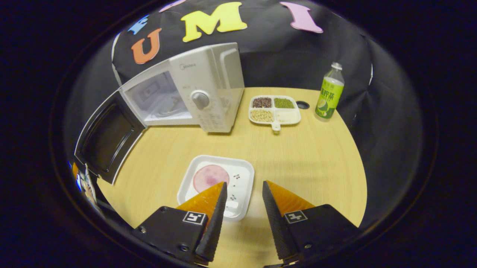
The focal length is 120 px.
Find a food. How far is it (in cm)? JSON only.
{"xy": [261, 115], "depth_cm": 34.6}
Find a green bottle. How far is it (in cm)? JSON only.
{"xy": [323, 104], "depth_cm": 27.2}
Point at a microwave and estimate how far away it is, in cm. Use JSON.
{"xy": [184, 92], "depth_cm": 21.6}
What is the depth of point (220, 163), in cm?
26.9
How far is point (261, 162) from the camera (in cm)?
25.7
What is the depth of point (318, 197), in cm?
17.3
